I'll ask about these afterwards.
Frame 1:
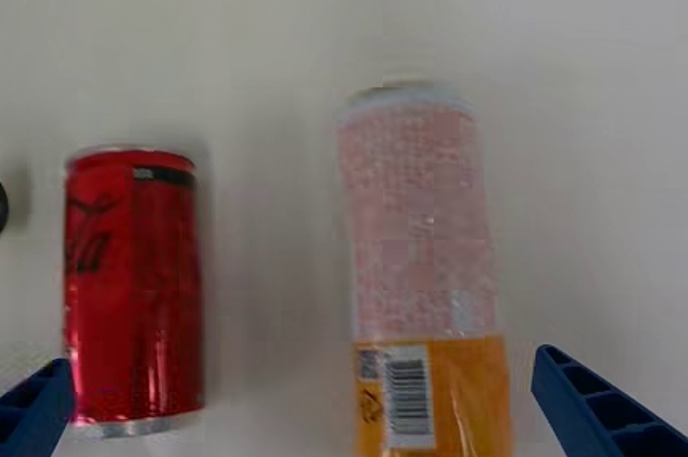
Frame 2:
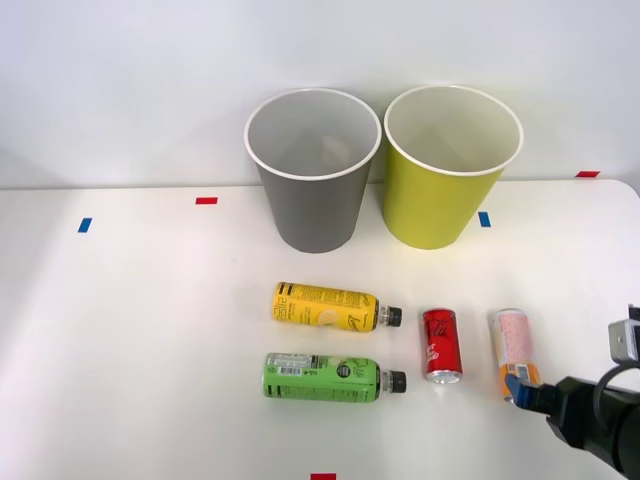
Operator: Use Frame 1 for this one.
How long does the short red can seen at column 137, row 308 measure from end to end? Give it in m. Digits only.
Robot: 0.10
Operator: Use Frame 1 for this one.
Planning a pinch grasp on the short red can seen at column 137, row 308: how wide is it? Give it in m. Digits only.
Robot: 0.05
